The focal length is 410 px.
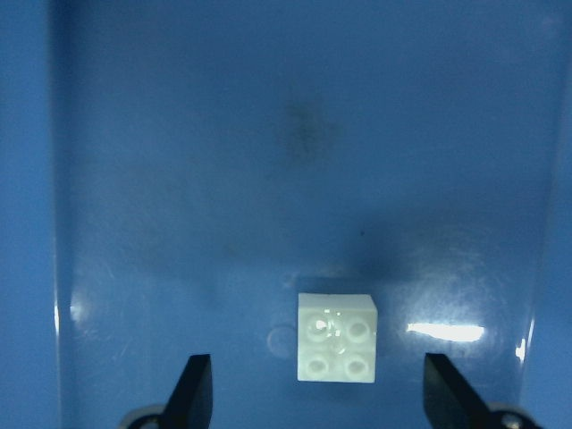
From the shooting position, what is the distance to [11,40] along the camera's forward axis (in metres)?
0.162

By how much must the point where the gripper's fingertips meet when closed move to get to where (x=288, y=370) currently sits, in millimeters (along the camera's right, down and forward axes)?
(-13, 16, 35)

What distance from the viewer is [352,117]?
6.99 inches

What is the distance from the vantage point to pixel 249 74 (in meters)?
0.177

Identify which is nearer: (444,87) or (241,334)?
(444,87)

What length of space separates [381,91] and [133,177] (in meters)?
0.115

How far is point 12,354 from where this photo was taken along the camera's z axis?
0.179 m

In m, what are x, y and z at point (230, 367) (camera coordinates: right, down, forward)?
(-0.028, 0.073, 0.197)

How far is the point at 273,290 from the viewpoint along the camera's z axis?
19.0 centimetres

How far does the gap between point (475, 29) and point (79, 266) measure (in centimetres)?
20.3

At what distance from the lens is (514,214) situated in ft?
0.590

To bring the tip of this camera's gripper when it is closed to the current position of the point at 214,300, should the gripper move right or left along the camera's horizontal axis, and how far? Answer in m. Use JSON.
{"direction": "left", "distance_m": 0.047}

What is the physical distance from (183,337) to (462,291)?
13.0 cm

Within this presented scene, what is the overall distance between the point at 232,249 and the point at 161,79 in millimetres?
81

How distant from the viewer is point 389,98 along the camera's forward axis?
176mm

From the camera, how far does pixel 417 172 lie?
0.179 metres

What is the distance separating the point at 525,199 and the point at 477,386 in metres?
0.089

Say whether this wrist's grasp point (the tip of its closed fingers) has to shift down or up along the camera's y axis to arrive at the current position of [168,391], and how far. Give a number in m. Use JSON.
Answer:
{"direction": "down", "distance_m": 0.028}

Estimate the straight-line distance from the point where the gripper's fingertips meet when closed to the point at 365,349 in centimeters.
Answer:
2.3

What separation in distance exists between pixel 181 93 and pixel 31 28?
65 millimetres

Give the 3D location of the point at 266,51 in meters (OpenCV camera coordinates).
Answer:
(-0.010, -0.069, 0.176)

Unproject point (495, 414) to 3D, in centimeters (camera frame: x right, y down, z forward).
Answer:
(5.4, 5.3, 10.9)

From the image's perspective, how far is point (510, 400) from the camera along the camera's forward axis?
0.632ft
